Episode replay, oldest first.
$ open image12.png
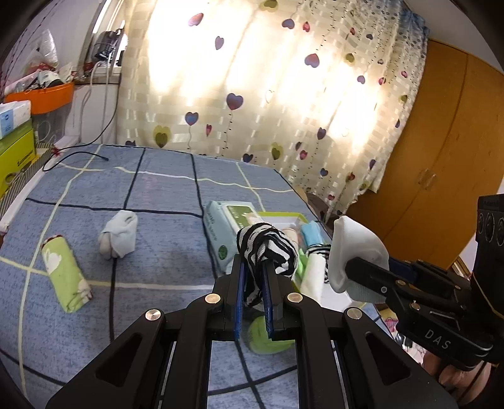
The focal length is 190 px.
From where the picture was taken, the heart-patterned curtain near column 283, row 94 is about 0.637 m away.
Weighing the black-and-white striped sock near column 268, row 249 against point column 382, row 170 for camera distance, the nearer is the black-and-white striped sock near column 268, row 249.
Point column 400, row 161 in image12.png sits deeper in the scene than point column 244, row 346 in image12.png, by 0.603 m.
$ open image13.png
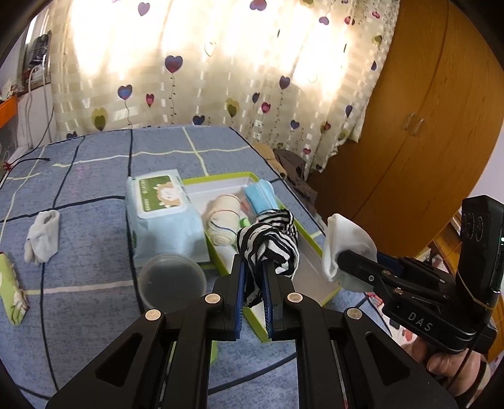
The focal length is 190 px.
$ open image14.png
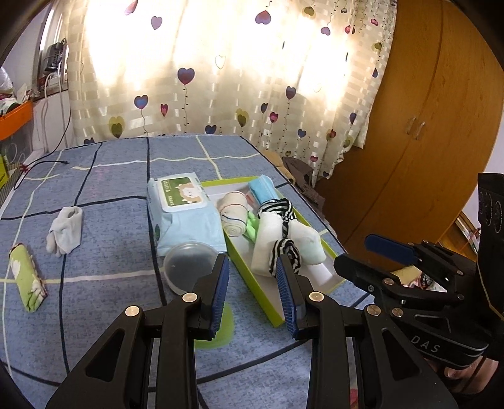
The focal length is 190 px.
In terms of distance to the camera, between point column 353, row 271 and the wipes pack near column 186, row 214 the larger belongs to the wipes pack near column 186, row 214.
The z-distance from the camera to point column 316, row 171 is 1.045 m.
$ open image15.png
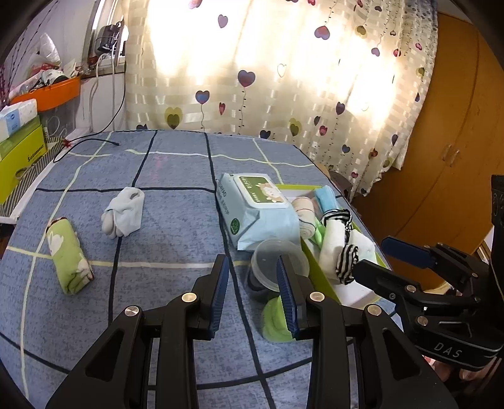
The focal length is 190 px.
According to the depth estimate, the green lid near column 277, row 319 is 0.166 m from the camera.
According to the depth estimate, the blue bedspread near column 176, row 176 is 0.376 m from the camera.
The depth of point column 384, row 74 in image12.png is 0.599 m.
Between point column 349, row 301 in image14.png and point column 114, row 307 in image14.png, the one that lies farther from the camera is point column 349, row 301 in image14.png.
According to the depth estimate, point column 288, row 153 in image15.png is 0.620 m from the camera.
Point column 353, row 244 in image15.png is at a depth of 0.299 m.
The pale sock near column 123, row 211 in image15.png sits 0.230 m from the camera.
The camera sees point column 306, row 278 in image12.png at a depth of 0.323 m.
